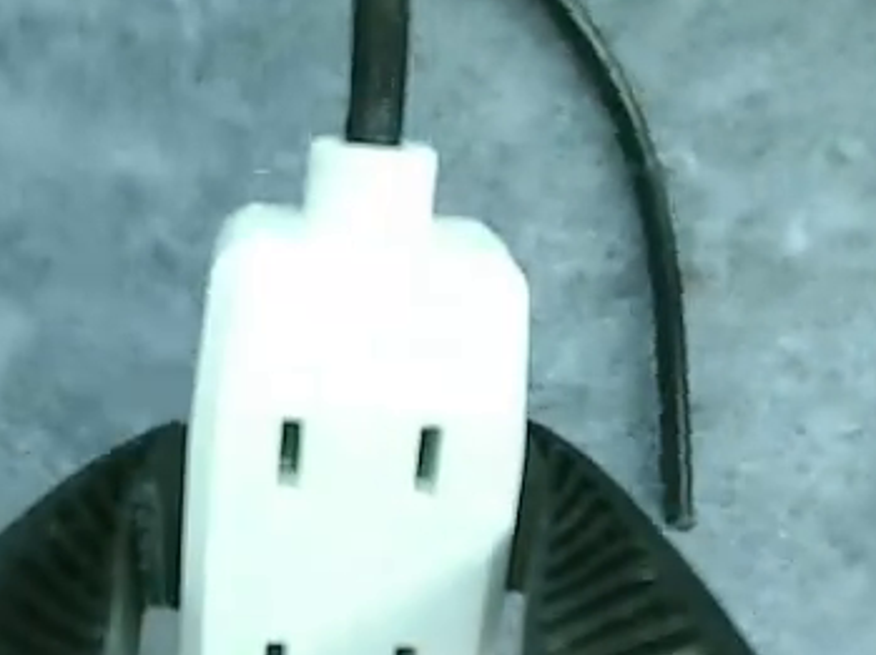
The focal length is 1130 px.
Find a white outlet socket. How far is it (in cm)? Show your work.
Location: (350, 483)
Edges: (189, 433), (522, 457)
Apparent size = √((522 − 189)² + (457 − 433)²) = 334 px
Physical size ≈ 3.2 cm
Distance from the camera = focal length × physical size / apparent size = 1130 × 3.2 / 334 = 10.8 cm
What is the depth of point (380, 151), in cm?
10.5
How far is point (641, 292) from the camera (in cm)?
13.7
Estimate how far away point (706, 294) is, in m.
0.14
